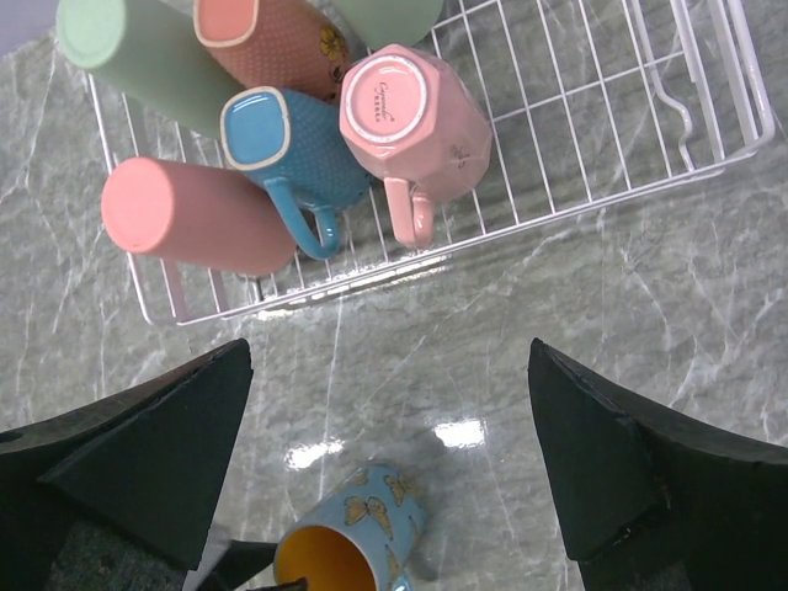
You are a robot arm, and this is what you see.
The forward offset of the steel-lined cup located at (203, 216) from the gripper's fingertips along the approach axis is 15.5 centimeters.
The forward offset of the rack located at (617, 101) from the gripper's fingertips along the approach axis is 27.1 centimeters.
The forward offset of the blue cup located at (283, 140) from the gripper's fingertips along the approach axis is 17.8 centimeters.
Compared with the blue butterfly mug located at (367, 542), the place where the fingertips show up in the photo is higher.
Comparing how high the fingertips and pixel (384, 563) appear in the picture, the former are higher.
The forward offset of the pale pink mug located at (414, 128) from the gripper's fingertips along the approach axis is 15.3 centimeters.
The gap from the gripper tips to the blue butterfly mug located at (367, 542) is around 24.4 centimeters.
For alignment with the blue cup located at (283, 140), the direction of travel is left.
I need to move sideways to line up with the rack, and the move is 16.9 centimeters to the right.
